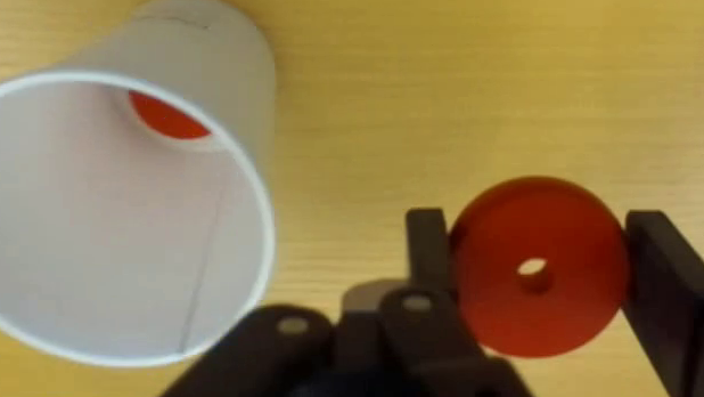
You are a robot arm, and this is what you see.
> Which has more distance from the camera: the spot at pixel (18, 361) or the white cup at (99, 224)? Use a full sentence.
Looking at the white cup at (99, 224) and the spot at pixel (18, 361), the one further back is the spot at pixel (18, 361).
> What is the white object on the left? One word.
Cup
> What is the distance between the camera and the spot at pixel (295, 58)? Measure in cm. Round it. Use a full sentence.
Relative to the camera, the spot at pixel (295, 58) sits at a depth of 30 cm.
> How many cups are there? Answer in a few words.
Just one cup
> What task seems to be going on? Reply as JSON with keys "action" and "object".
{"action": "gripping", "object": "round red object with a hole"}
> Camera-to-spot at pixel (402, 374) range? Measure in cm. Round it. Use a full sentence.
The spot at pixel (402, 374) appears at a camera distance of 11 cm.
